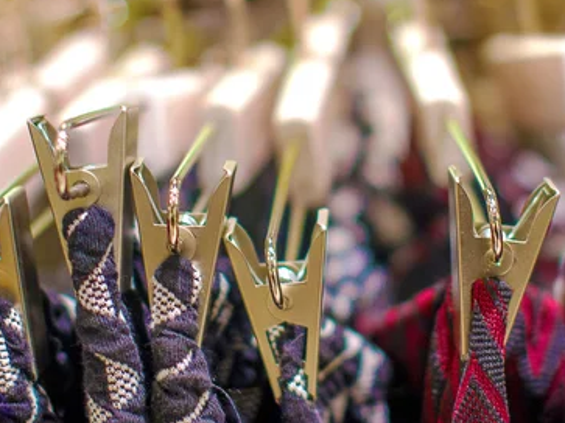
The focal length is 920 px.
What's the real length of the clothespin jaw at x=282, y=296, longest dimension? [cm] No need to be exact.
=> ~5 centimetres
